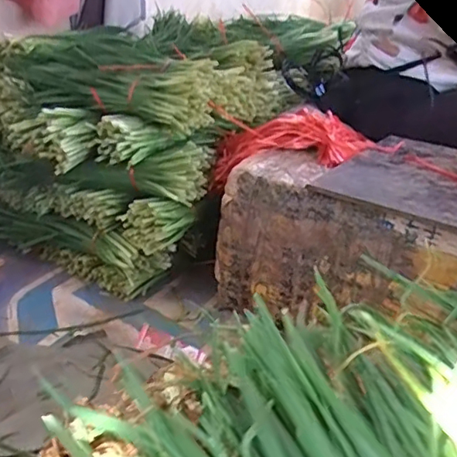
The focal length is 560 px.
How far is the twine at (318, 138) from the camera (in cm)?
108.0
